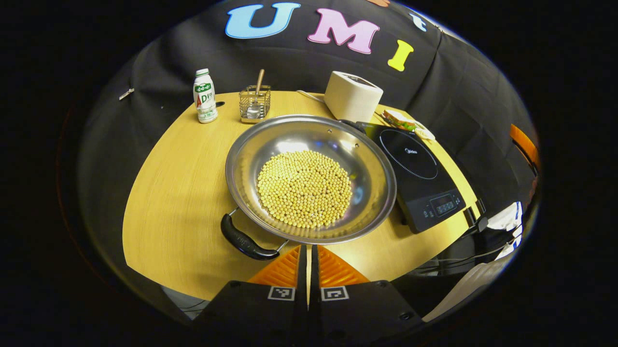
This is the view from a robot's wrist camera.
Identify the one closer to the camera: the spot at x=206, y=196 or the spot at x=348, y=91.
the spot at x=206, y=196
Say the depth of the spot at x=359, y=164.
around 30 cm
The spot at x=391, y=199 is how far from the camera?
around 22 cm
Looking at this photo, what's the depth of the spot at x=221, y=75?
around 48 cm
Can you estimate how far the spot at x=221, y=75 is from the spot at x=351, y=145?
around 71 cm
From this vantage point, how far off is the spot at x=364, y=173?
around 29 cm
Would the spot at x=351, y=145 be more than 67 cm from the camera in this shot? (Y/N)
N
